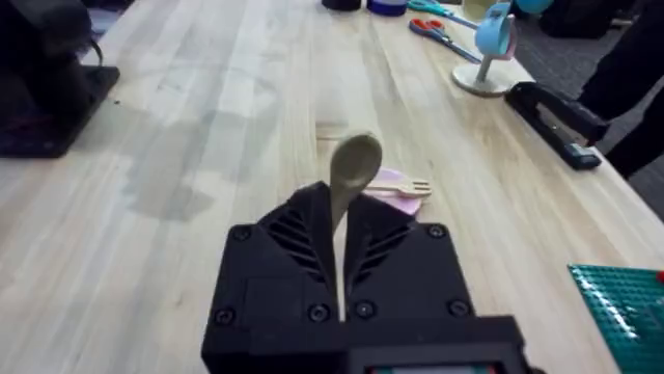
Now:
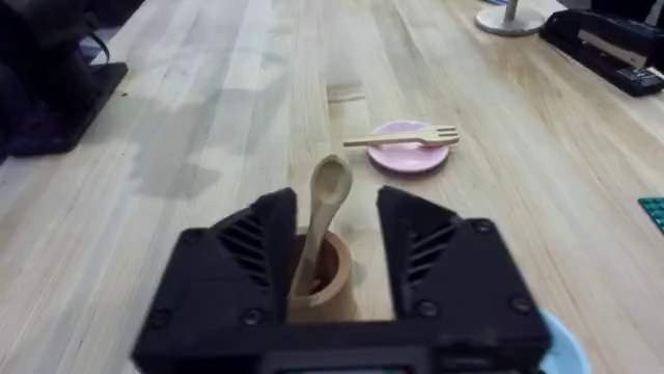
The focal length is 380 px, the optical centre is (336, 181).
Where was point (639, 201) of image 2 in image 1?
[568, 266]
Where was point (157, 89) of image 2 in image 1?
[150, 101]
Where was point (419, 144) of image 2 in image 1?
[396, 194]
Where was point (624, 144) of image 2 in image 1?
[562, 213]
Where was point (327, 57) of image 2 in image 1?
[316, 91]
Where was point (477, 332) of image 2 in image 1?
on the gripper
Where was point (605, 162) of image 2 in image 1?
[546, 228]
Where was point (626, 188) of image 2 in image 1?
[559, 253]
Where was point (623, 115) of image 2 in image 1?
[564, 186]
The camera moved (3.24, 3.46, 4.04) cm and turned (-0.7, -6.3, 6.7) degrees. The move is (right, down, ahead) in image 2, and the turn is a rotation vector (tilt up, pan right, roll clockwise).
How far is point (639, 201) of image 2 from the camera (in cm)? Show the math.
In image 1: (568, 266)
Lens distortion: small
Without the rotation = (568, 266) rotated by (0.7, 6.3, -6.7) degrees = (638, 235)
Parallax in y = 235 - 201 = 34 px
Pixels from centre = 235 - 181 = 54 px
Depth = (focal length * move down - pixels from centre * move ahead) / parallax = (380 * 3.46 - 54 * 4.04) / 34 = (1314.8 - 218.16) / 34 = 1096.64 / 34 = 32.3 cm
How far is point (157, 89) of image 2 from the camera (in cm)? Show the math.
In image 1: (150, 101)
Lens distortion: small
Without the rotation = (150, 101) rotated by (0.7, 6.3, -6.7) degrees = (191, 119)
Parallax in x = 191 - 157 = 34 px
Pixels from centre = 191 - 336 = -145 px
Depth = (focal length * move right - pixels from centre * move ahead) / parallax = (380 * 3.24 - (-145) * 4.04) / 34 = (1231.2 - (-585.8)) / 34 = 1817 / 34 = 53.4 cm
